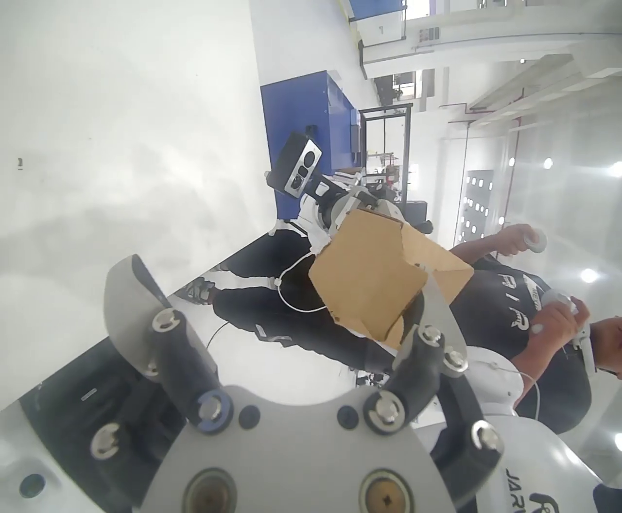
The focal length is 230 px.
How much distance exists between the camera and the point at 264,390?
210.8 cm

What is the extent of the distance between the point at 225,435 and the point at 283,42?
9.552 feet

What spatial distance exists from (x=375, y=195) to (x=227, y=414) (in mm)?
248

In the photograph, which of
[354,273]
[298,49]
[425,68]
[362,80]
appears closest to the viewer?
[354,273]

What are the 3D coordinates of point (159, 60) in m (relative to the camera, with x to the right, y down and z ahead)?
(-0.215, -0.294, 0.327)

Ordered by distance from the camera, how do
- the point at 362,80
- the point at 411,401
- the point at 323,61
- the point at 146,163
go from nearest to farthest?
the point at 411,401, the point at 146,163, the point at 323,61, the point at 362,80

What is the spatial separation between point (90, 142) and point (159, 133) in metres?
0.103

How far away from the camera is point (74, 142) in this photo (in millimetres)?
240

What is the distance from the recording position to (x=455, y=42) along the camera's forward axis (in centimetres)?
411.5

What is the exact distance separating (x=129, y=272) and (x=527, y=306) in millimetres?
897

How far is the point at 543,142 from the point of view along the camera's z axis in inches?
187.78

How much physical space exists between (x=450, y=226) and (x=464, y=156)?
1986 millimetres

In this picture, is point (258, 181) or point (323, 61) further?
point (323, 61)

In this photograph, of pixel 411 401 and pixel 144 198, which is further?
pixel 144 198

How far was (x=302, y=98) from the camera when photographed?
2.092ft

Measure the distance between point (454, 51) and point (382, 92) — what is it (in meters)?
2.364

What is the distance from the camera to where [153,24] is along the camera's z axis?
1.015 feet

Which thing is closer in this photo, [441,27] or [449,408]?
[449,408]

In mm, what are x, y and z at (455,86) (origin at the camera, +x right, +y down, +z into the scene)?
(4107, -4535, 5869)

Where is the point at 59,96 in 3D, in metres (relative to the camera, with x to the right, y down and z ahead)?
(-0.261, -0.171, 0.221)

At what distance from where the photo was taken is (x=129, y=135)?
297 millimetres

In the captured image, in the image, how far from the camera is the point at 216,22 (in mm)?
426

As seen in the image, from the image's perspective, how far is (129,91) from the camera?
292 millimetres
